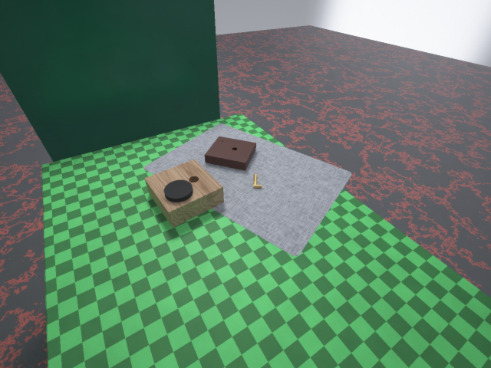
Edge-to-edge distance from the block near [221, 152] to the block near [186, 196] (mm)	48
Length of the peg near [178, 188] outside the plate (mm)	10
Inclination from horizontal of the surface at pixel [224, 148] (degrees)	0
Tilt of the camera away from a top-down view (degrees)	49
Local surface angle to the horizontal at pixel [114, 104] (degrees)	90
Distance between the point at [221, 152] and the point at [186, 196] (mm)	193
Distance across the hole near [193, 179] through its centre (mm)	21
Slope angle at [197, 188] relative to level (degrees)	1
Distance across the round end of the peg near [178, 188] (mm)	53
